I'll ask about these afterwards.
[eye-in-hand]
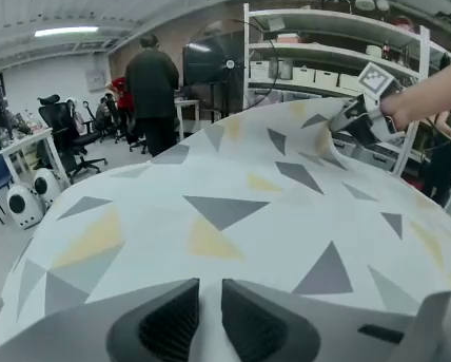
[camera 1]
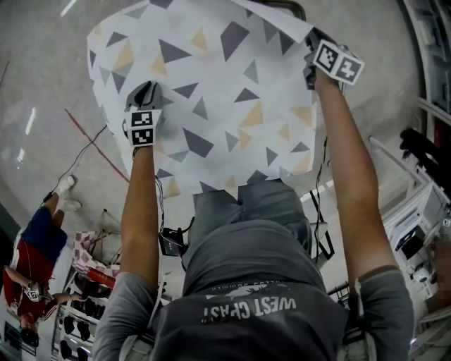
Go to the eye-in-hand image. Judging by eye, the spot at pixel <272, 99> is 180 cm from the camera.
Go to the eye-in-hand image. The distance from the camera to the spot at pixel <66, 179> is 132 cm.
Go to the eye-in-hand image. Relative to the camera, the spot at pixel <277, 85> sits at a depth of 179 cm.
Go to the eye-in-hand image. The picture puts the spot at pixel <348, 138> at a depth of 164 cm.
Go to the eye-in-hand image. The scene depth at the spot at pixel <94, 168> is 175 cm.
